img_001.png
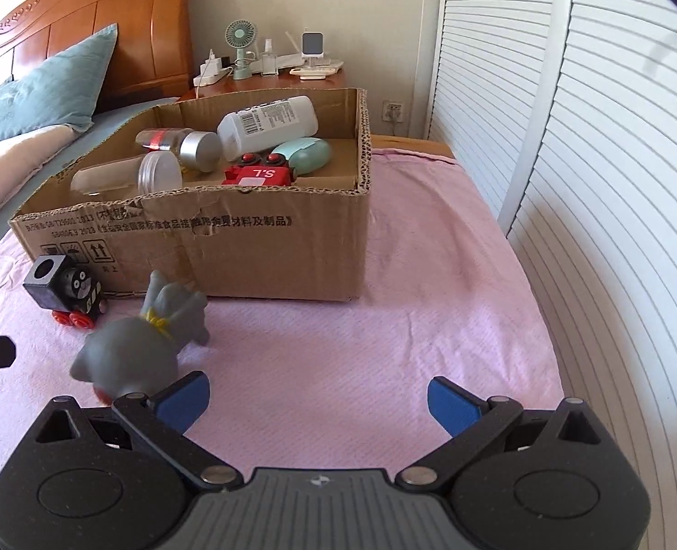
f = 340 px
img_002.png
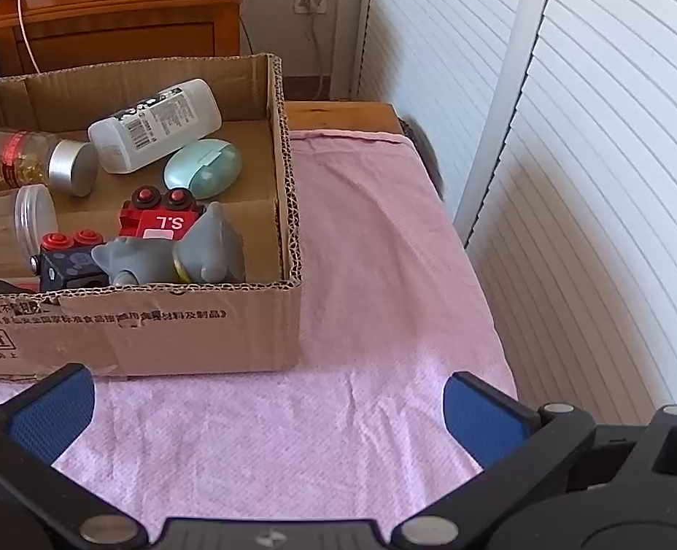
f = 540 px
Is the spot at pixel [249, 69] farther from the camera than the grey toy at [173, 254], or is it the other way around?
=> The spot at pixel [249, 69]
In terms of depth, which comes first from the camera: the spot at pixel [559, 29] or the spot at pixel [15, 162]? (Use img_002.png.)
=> The spot at pixel [15, 162]
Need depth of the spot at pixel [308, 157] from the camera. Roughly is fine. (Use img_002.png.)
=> 17 inches
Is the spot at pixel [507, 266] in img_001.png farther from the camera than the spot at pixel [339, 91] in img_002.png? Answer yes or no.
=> No
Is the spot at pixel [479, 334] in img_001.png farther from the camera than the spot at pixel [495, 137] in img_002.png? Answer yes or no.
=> No
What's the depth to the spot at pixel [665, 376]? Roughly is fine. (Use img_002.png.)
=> 15 inches
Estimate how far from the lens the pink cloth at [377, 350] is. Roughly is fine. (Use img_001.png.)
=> 7 inches
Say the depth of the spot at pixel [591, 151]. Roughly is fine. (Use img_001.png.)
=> 13 inches
